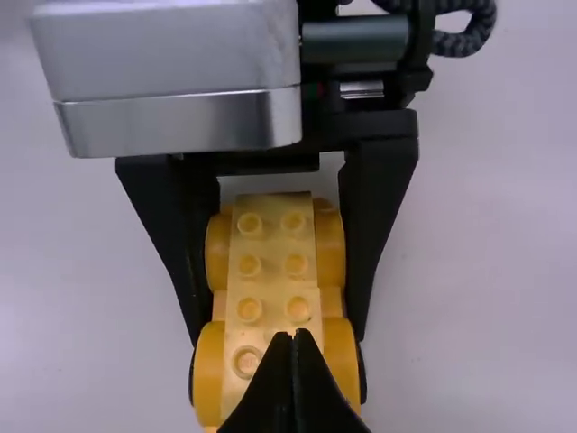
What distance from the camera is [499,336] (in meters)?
0.151

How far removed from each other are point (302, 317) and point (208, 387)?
38 millimetres

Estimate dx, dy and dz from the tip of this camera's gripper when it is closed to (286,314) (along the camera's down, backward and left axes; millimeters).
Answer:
(-4, -23, 2)

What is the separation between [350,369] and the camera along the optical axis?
0.115 metres

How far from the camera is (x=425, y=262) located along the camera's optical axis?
0.553 ft

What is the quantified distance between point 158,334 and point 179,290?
0.126ft

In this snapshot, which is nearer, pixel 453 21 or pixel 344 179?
pixel 344 179

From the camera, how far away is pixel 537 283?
162 mm

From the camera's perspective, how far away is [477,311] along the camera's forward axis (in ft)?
0.513

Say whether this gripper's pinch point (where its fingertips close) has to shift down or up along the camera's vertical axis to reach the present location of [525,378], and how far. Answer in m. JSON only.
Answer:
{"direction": "down", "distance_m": 0.029}

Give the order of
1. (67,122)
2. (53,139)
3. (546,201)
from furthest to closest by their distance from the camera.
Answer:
(53,139) → (546,201) → (67,122)

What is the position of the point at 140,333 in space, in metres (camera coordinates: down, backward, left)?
(0.050, -0.156, 0.066)

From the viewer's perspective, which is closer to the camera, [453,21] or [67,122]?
[67,122]

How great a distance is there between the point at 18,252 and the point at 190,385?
4.86 inches

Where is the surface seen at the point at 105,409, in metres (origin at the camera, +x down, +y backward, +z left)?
(0.076, -0.141, 0.074)

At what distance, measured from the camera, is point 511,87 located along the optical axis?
0.748ft

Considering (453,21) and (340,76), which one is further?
(453,21)

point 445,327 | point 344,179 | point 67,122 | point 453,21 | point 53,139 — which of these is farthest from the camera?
point 453,21

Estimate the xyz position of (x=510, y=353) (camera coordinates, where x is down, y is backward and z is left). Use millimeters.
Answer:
(56, -147, -93)

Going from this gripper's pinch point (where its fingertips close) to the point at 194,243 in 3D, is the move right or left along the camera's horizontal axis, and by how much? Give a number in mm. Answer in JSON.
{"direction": "left", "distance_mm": 35}

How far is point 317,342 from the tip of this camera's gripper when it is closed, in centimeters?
2.2

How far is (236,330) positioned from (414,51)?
0.310 feet

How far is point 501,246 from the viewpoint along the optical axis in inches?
6.76

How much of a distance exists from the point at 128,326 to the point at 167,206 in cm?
7.2

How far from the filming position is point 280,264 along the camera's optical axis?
12.7 cm

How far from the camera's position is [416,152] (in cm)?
11.0
